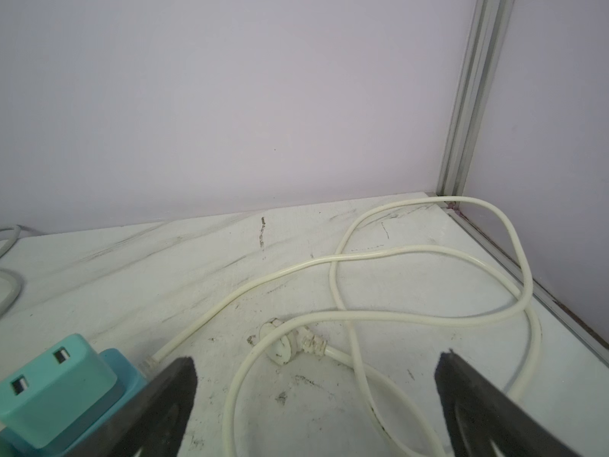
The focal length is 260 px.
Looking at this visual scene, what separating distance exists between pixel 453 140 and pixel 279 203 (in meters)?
0.308

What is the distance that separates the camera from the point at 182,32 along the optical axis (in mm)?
327

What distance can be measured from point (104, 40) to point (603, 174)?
57.8 cm

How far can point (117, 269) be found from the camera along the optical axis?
1.084 feet

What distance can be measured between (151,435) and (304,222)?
1.044 ft

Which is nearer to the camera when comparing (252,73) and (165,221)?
(252,73)

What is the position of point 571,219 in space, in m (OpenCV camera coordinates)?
(0.296, -0.009, 0.274)

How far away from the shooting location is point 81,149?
0.384 metres

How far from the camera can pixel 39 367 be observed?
146 millimetres

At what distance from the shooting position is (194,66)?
0.346 meters

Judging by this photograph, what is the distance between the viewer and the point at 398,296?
26.7 cm

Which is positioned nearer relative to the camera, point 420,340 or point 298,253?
point 420,340

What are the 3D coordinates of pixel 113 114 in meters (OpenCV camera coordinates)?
(-0.267, -0.150, 0.367)

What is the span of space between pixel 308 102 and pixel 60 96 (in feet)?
1.097

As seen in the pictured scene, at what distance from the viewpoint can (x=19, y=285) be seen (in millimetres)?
312

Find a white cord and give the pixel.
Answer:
(386, 317)

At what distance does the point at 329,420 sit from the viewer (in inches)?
7.32
